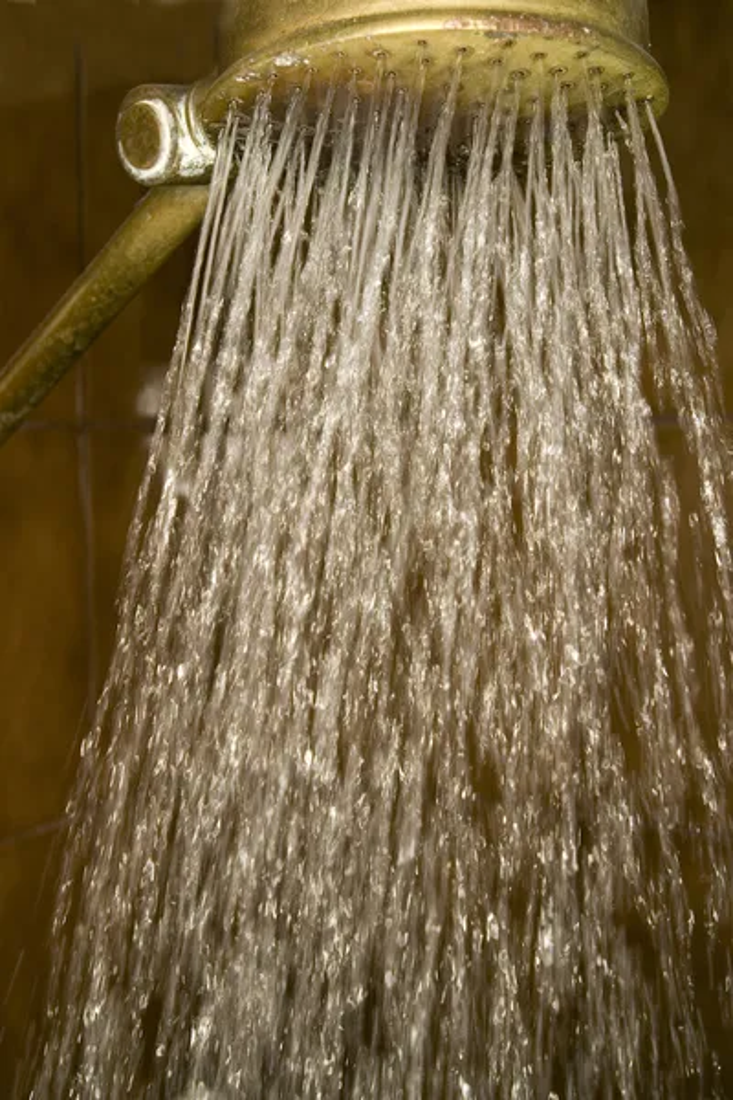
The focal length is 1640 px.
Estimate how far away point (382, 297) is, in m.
0.430
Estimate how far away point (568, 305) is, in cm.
44.2
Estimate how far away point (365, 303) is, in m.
0.421
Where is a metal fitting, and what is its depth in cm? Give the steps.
Position in the image: (164, 138)
Edges: (136, 88), (189, 182)
Size in the image = sqrt((189 - 136)**2 + (182 - 88)**2) = 108 px
True size ~ 2.4 cm
Distance = focal length * true size / size in the image = 1640 * 2.4 / 108 = 36.4 cm
